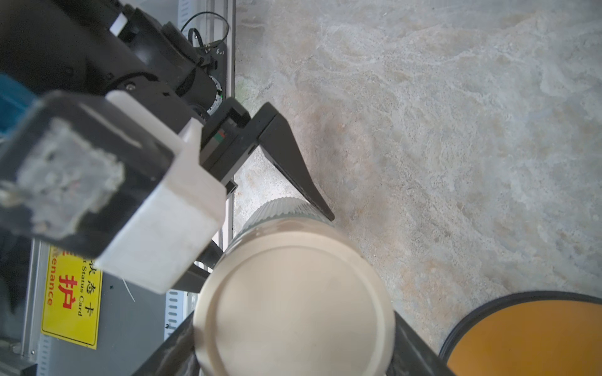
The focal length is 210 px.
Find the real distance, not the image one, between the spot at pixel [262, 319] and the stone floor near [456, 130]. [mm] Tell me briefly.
About 312 mm.
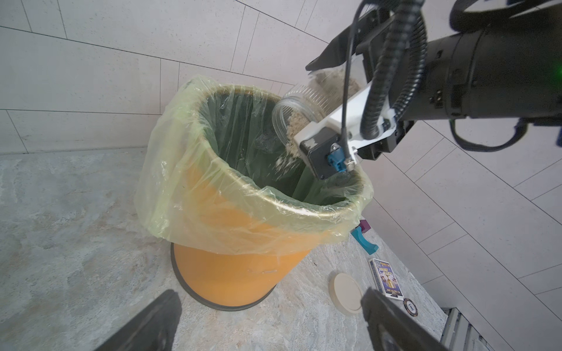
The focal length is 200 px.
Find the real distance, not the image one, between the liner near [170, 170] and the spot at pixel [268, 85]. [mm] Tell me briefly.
About 492 mm.
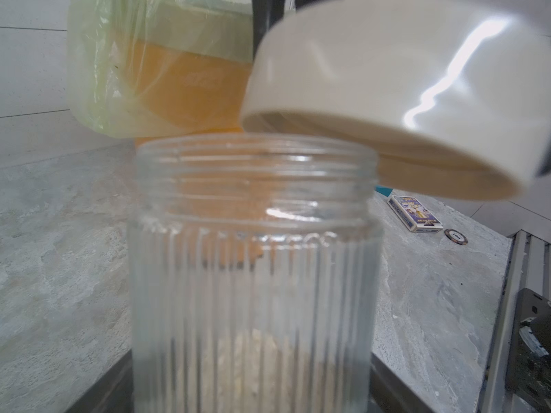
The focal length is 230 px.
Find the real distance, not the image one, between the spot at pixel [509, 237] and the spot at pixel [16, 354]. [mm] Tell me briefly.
About 855 mm.
